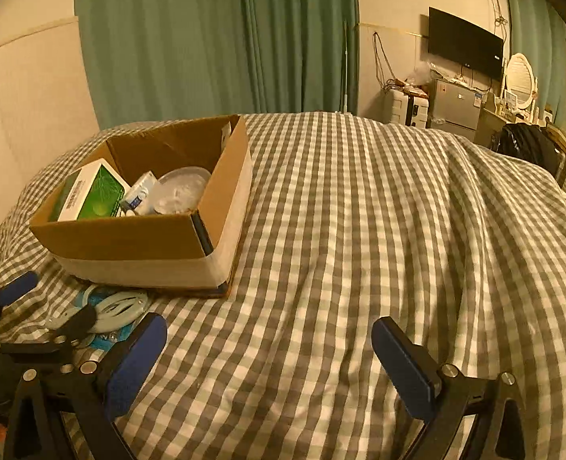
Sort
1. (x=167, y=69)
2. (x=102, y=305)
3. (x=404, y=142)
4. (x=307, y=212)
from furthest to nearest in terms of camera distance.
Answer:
(x=167, y=69)
(x=404, y=142)
(x=307, y=212)
(x=102, y=305)

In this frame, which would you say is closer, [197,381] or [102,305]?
[197,381]

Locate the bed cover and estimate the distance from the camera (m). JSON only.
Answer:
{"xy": [370, 217], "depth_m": 0.271}

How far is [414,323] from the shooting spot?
0.534 ft

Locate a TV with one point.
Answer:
(466,43)

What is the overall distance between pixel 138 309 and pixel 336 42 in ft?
7.238

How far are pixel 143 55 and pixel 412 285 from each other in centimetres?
121.0

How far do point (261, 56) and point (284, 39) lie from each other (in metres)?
0.248

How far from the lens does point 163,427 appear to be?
115 millimetres

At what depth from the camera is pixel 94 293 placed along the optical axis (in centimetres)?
20.5

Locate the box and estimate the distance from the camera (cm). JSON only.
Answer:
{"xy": [151, 233], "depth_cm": 15.2}

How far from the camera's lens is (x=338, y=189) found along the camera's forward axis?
31.5 centimetres

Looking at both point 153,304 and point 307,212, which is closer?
point 153,304

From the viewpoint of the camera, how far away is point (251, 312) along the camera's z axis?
0.202 meters

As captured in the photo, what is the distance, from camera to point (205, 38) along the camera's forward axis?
109.3 cm

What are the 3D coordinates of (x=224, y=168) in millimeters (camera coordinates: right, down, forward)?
(-48, -52, 199)

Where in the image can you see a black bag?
(526, 145)

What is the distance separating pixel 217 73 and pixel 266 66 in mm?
649

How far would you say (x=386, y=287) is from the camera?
0.654 ft

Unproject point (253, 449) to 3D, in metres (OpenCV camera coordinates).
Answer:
(-0.016, 0.135, 0.106)

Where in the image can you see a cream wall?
(11, 97)

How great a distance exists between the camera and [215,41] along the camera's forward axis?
121.0cm
